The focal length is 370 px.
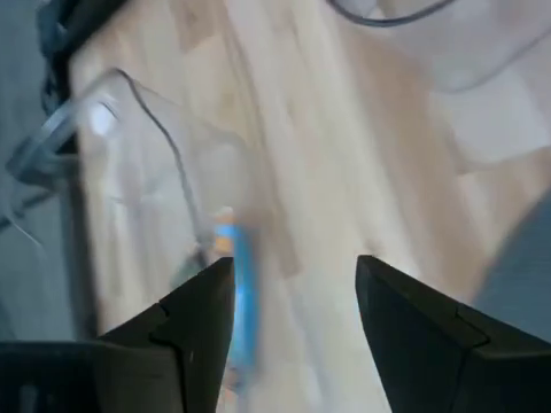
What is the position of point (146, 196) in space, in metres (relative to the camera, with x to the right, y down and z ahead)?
(-0.120, -0.009, 0.340)

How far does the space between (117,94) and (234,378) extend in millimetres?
291

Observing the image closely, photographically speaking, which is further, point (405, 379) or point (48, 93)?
point (48, 93)

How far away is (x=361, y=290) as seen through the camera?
0.333 ft

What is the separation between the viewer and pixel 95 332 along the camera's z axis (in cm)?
36.5

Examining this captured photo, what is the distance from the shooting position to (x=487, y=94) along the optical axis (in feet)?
0.645

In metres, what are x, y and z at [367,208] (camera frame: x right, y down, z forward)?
(0.056, 0.001, 0.227)

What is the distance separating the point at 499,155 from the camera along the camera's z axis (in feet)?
0.630

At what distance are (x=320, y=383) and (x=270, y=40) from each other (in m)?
0.241

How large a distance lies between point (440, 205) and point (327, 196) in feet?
0.221

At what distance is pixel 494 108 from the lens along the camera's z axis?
0.195m

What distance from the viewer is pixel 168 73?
0.334 metres

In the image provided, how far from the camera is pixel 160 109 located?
0.337 meters

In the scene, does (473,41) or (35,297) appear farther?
(35,297)

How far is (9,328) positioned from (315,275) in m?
2.560

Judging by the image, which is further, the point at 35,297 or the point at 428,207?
the point at 35,297

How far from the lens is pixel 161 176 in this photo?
33.1cm

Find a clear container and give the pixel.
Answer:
[124,149]

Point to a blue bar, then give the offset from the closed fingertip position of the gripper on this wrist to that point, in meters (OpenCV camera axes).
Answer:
(246, 294), offset (-0.028, 0.042, 0.154)
